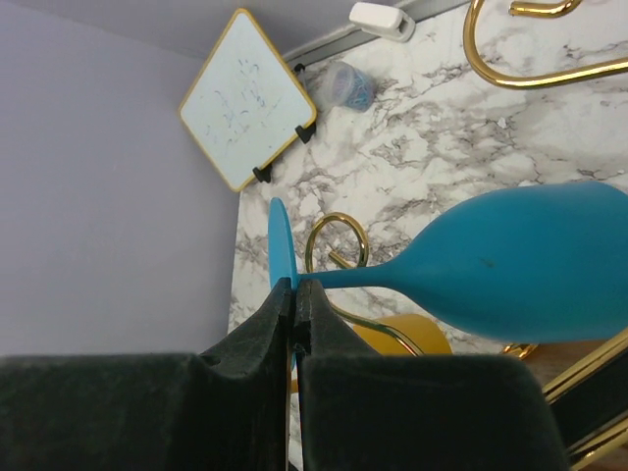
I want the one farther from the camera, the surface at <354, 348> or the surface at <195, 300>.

the surface at <195, 300>

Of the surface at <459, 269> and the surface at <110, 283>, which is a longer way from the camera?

the surface at <110, 283>

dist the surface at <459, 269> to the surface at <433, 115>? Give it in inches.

approx. 14.0 inches

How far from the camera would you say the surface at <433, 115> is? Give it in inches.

approx. 18.7 inches

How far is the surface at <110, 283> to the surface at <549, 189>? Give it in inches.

approx. 31.5 inches

